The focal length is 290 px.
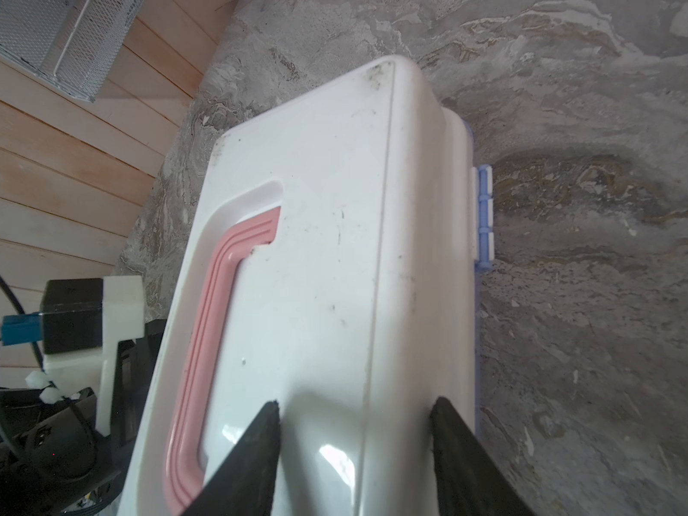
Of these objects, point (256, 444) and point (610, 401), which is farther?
point (610, 401)

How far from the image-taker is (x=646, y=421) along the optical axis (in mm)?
136

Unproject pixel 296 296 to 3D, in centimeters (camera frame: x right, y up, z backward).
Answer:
(-1.8, -1.3, -10.9)

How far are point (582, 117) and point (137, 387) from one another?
0.345 metres

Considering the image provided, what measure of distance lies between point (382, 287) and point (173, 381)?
0.387ft

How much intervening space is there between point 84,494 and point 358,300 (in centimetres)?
24.3

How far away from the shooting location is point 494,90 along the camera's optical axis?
0.223 m

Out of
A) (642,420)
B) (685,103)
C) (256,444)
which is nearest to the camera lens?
(256,444)

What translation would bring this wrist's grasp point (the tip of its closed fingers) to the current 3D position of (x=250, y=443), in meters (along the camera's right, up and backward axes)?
(-0.025, 0.004, 0.020)

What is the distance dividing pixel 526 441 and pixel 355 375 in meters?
0.136

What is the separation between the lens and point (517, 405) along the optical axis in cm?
16.5

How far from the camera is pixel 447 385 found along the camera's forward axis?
0.326 feet

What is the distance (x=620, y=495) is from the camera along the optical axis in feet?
0.443

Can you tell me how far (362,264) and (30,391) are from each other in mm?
271

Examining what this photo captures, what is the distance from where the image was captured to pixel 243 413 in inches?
4.35

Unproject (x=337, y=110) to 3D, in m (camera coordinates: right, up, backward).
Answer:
(-0.003, 0.061, -0.126)

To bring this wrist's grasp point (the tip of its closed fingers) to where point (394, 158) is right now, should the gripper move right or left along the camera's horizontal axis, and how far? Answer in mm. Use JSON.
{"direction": "right", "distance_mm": 17}

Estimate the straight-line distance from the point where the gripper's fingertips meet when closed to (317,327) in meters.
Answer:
0.029

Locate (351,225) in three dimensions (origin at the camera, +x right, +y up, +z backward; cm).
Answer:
(0.3, 1.1, -10.3)

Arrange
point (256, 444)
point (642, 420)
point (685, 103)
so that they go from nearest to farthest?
point (256, 444)
point (642, 420)
point (685, 103)

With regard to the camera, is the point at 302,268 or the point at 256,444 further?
the point at 302,268

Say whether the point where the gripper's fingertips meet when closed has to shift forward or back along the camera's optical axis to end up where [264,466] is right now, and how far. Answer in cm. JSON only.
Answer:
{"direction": "back", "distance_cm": 1.9}

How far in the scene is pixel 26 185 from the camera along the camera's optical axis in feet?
1.697

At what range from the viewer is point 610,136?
0.173 meters

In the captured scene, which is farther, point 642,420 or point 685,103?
point 685,103

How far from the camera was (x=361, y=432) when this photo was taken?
0.263 feet

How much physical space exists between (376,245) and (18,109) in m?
0.710
